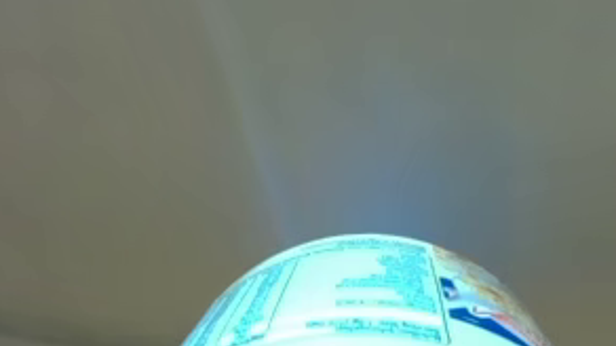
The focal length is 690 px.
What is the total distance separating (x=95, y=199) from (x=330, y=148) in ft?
0.622

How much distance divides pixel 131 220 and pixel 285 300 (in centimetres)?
42.4

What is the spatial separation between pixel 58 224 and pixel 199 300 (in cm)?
11.9

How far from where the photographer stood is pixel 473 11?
12.39 inches

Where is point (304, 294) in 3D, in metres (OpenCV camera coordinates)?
(0.000, 0.016, 0.091)

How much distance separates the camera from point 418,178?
39.1 cm

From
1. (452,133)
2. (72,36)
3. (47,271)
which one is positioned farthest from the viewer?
(47,271)

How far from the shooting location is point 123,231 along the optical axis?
0.510 m

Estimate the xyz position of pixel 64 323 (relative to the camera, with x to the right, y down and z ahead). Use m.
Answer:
(-0.224, 0.141, 0.645)

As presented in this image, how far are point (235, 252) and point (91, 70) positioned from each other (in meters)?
0.155

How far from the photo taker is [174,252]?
1.669ft

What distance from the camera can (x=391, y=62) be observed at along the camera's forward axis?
0.346 metres

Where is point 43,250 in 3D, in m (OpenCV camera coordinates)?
(-0.209, 0.063, 0.562)

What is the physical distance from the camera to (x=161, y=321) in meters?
0.588

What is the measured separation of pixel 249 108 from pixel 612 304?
0.255 meters

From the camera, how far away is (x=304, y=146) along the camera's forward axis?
400mm

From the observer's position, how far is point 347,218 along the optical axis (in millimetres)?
431

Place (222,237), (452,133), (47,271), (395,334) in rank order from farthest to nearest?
1. (47,271)
2. (222,237)
3. (452,133)
4. (395,334)

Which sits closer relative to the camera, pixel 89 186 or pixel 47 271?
pixel 89 186

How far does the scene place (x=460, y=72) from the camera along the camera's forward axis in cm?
33.8

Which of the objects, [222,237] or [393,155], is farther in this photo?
[222,237]

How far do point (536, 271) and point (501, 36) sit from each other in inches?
6.46

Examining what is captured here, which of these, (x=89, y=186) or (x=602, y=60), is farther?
(x=89, y=186)
